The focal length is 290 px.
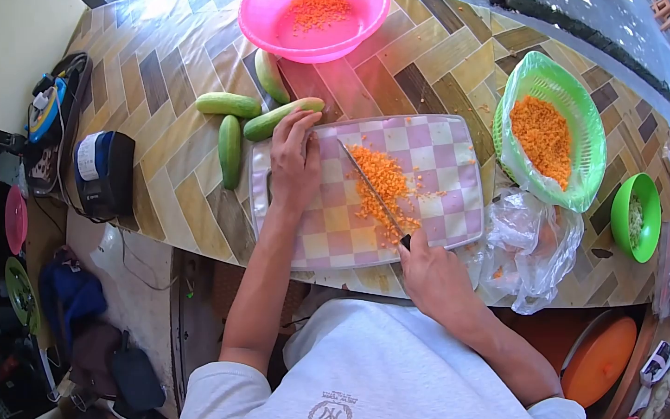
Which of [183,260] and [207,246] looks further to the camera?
[183,260]

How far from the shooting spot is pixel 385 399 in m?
0.228

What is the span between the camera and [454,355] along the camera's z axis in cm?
29.2

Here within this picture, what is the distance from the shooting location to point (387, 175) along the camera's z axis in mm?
422

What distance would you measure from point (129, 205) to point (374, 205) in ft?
1.514

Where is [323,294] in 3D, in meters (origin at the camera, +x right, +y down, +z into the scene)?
(-0.021, 0.155, 0.508)

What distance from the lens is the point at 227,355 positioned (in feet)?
1.142

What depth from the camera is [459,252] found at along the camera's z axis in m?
0.429

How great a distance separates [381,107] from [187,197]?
36.5 centimetres

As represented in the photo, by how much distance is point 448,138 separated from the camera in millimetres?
414

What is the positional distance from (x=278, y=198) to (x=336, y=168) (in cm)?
10.1

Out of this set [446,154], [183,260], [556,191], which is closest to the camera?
[556,191]

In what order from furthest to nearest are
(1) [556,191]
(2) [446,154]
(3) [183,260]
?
(3) [183,260]
(2) [446,154]
(1) [556,191]

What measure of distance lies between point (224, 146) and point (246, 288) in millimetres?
216

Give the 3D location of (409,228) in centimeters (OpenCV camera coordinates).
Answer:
(11.2, 2.9, 42.1)

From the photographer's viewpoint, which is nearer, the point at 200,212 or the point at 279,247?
the point at 279,247

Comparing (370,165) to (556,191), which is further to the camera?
(370,165)

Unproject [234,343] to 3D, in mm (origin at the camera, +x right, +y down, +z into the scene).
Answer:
(-141, 189, 351)

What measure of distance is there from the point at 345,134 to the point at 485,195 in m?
0.259

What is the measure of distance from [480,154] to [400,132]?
150mm

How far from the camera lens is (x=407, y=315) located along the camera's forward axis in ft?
1.318

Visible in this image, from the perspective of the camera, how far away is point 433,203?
1.369 feet

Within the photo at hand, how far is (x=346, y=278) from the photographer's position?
0.431 m
